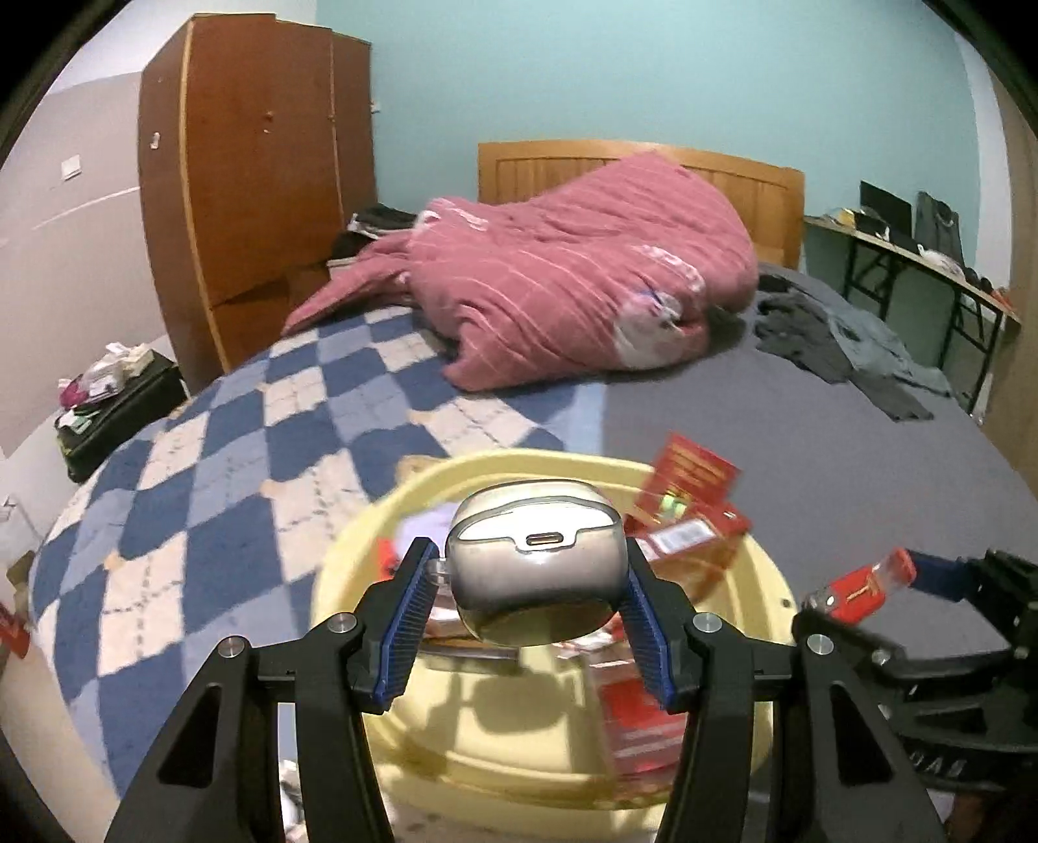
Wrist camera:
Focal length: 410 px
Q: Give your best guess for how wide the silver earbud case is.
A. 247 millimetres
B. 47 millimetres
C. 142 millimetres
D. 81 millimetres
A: B. 47 millimetres
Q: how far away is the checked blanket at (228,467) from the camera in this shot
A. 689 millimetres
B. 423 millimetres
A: B. 423 millimetres
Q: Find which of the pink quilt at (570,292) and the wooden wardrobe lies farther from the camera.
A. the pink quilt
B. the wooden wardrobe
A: B. the wooden wardrobe
